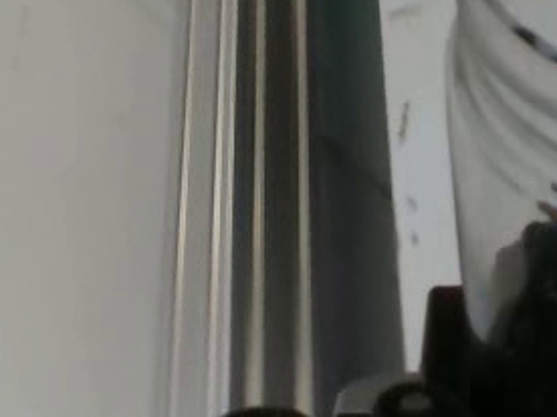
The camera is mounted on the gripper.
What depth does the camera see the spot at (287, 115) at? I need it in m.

0.669 meters

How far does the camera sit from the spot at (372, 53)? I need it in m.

0.881 meters

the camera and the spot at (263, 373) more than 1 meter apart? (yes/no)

No

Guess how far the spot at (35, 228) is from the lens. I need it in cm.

64.7 centimeters

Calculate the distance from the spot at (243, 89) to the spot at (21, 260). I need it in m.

0.141 meters

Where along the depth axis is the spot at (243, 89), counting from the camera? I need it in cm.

65.4 centimeters

